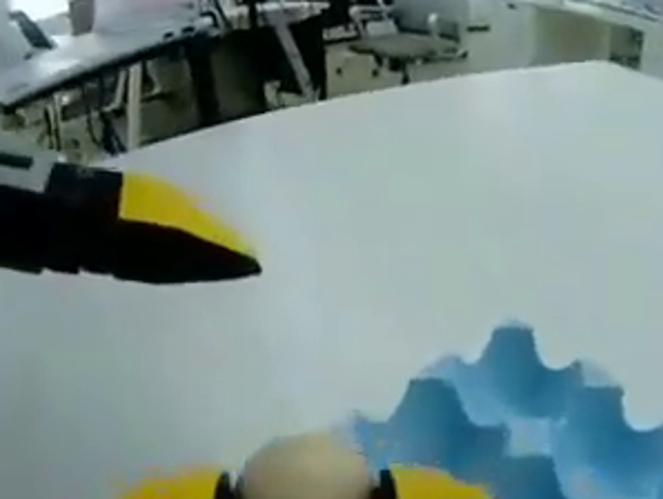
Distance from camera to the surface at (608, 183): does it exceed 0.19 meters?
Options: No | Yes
Yes
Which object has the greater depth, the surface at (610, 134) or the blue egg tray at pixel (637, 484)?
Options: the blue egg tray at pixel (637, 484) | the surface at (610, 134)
the surface at (610, 134)
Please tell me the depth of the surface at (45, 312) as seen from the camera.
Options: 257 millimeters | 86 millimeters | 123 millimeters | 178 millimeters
257 millimeters
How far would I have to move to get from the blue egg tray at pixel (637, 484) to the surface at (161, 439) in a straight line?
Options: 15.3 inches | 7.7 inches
7.7 inches
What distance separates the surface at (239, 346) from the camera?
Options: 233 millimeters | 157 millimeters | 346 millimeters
233 millimeters
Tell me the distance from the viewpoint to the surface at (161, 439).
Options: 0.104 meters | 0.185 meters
0.185 meters
